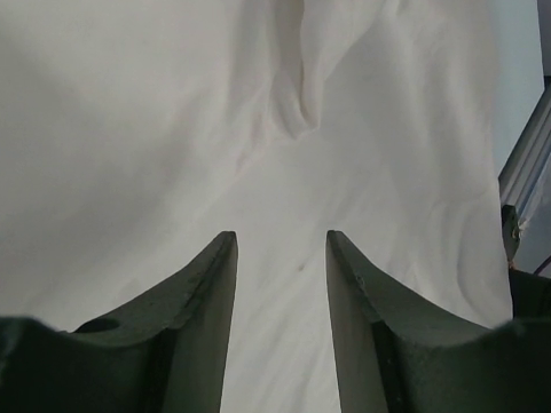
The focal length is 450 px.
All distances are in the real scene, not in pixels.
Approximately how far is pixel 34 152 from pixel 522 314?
430mm

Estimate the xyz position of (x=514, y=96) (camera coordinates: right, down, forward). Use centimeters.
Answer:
(25.4, -11.7, 46.3)

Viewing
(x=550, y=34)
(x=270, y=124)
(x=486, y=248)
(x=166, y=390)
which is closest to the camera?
(x=166, y=390)

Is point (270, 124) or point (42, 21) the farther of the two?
point (270, 124)

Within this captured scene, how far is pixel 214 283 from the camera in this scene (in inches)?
4.06

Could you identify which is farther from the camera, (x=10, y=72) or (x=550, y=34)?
(x=550, y=34)

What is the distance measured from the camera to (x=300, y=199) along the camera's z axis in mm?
243

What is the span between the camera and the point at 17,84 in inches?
5.33

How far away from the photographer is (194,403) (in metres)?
0.083

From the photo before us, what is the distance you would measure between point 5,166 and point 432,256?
1.050 ft

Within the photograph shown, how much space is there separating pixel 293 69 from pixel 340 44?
0.124 ft

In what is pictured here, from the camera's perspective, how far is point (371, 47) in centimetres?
25.5

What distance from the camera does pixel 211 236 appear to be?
0.205 meters

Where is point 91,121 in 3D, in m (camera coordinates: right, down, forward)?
(-0.064, -0.029, 0.154)

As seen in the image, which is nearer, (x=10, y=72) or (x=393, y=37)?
(x=10, y=72)

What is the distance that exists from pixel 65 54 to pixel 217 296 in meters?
0.096

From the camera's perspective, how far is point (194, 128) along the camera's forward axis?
7.25 inches

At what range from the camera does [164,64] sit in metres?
0.166

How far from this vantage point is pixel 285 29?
0.203 metres

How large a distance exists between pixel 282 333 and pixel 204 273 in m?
0.162

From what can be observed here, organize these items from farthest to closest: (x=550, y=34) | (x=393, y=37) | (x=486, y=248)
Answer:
(x=550, y=34) → (x=486, y=248) → (x=393, y=37)

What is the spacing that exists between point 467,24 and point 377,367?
1.062 ft

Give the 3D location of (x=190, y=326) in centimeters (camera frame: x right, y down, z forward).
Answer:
(-1.5, 2.1, 8.0)
